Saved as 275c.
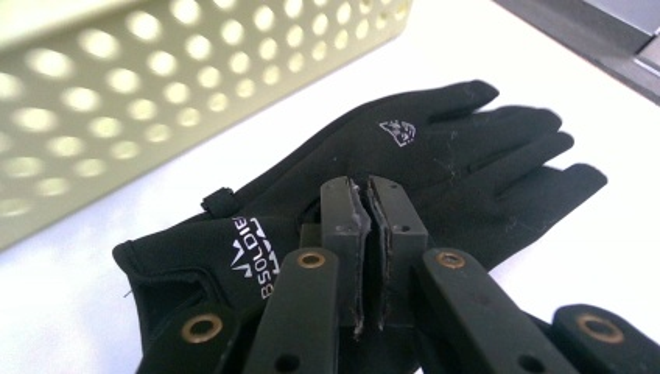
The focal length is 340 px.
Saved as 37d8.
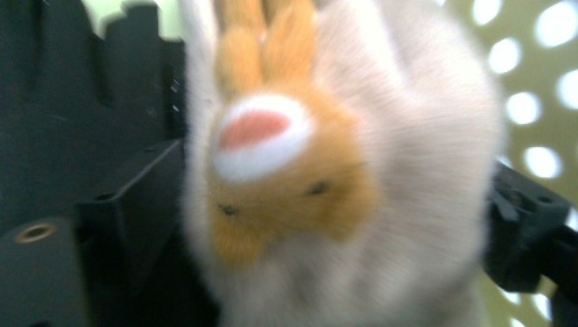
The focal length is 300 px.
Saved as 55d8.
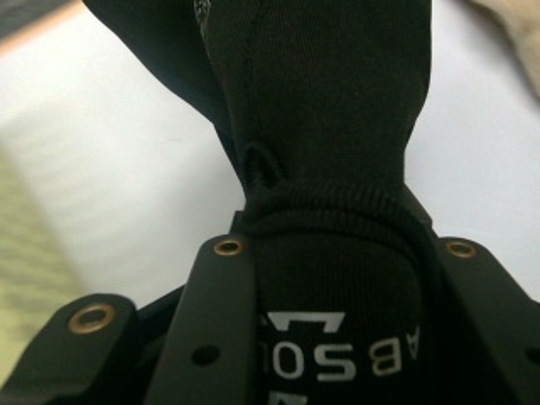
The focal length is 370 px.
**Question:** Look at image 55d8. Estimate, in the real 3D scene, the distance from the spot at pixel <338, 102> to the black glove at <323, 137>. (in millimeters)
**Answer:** ~9 millimetres

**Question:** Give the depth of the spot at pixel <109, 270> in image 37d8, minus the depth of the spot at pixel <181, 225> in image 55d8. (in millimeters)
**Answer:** -156 millimetres

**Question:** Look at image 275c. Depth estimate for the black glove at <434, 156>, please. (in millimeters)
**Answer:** ~167 millimetres

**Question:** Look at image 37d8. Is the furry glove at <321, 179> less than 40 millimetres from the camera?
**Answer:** No

